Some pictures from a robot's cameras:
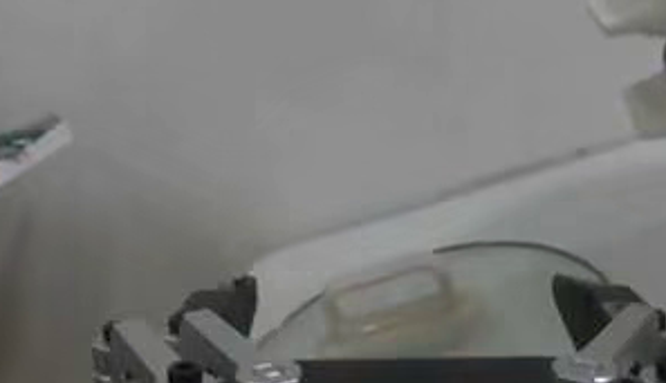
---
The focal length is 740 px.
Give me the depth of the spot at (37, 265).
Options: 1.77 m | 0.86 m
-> 0.86 m
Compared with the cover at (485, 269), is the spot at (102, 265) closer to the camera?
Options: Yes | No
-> No
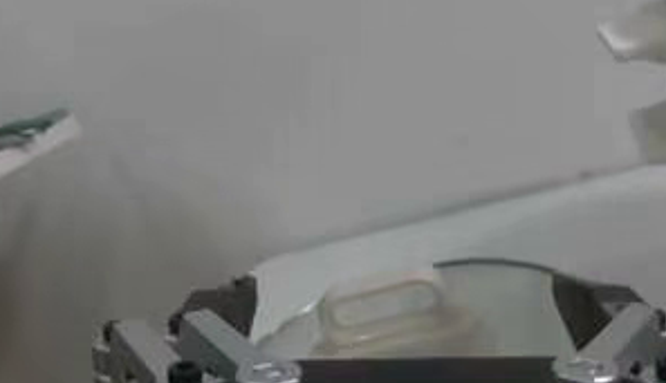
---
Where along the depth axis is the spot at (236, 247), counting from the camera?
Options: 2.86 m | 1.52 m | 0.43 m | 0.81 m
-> 0.81 m
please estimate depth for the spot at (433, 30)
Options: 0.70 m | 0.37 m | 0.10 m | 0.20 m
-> 0.70 m
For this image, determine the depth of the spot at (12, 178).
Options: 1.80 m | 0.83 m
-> 0.83 m
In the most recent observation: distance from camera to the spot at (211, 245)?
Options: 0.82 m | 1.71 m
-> 0.82 m
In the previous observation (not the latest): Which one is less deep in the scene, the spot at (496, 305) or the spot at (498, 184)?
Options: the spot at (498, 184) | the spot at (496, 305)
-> the spot at (496, 305)
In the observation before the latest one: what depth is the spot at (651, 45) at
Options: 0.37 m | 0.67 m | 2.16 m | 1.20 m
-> 0.67 m
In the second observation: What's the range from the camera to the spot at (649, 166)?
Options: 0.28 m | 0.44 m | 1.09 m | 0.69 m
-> 0.69 m
